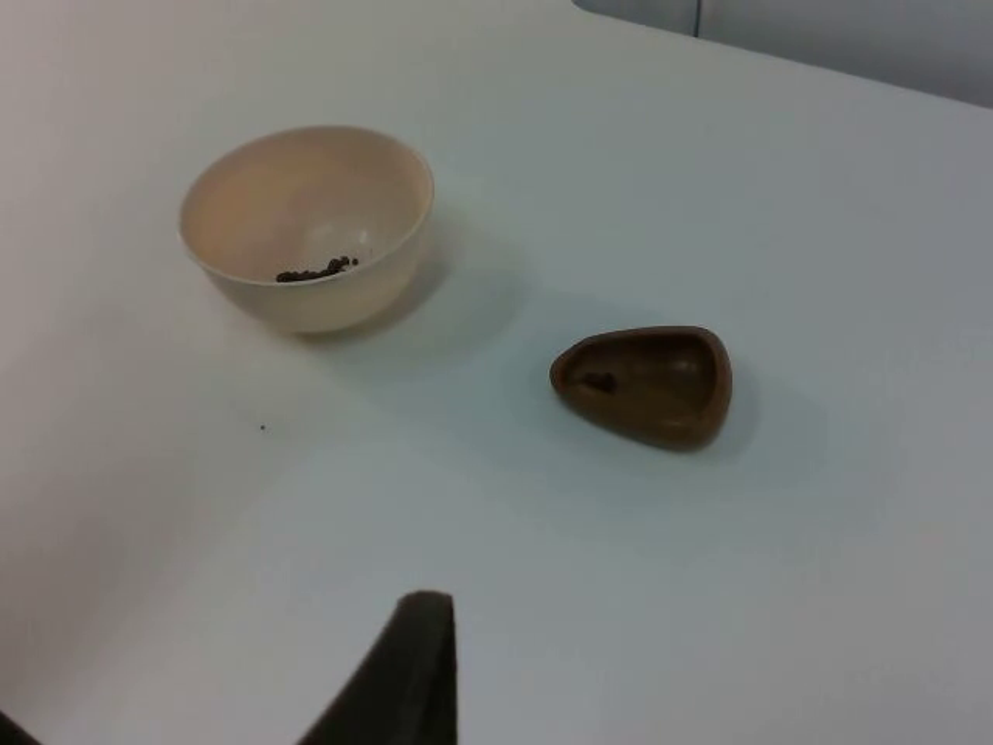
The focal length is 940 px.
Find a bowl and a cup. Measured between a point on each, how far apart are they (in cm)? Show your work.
Bowl: pixel (307, 228), depth ~ 61.1 cm
Cup: pixel (644, 384), depth ~ 51.4 cm
Gap in the image plane ~ 22.6 cm
Depth gap = 61.1 - 51.4 = 9.7 cm
Total distance = sqrt(gap in the image plane**2 + depth gap**2) = sqrt(22.6**2 + 9.7**2) = 24.6 cm
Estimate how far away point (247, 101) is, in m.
0.75
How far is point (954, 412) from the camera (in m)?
0.49
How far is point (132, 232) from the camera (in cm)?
64.5
